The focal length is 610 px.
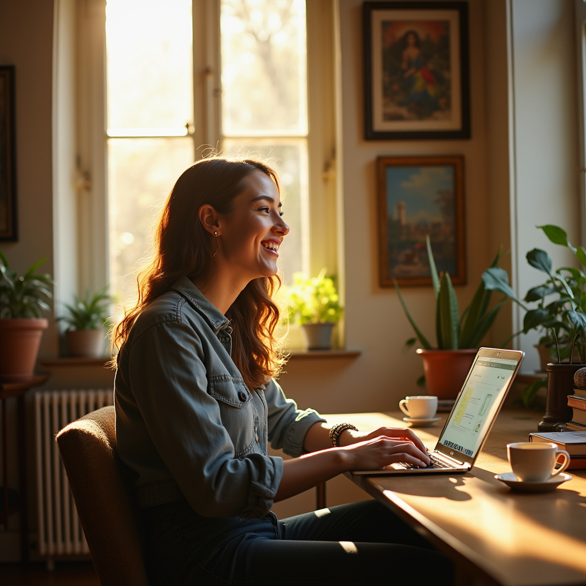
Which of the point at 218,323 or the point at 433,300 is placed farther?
the point at 433,300

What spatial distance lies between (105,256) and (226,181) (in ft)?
6.27

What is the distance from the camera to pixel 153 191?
3.24 m

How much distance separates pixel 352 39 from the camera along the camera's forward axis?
2.94 meters

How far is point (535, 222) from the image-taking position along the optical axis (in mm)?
2652

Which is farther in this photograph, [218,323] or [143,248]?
[143,248]

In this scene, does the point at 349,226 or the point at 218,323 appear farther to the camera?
the point at 349,226

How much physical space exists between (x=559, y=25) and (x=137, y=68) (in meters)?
2.07

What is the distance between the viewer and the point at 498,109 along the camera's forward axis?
9.23ft

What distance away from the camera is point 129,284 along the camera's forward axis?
323 cm

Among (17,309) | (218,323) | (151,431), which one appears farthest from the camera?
(17,309)

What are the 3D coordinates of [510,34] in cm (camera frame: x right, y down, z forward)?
(96, -114, 268)

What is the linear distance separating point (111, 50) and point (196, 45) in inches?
18.0

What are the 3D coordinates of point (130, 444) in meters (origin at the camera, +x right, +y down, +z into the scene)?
(-0.33, 0.31, 1.23)

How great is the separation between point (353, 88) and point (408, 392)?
149 cm

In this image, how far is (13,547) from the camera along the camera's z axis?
2.86m

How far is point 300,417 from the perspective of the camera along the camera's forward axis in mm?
1694

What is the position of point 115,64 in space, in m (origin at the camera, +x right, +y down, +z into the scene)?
(-0.94, -1.20, 3.22)

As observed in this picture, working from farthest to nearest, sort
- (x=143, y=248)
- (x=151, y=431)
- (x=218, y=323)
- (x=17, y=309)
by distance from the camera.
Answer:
(x=143, y=248)
(x=17, y=309)
(x=218, y=323)
(x=151, y=431)

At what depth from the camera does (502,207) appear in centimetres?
278

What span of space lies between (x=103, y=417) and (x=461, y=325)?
191cm

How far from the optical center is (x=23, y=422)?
2.79m

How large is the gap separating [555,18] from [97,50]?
223cm
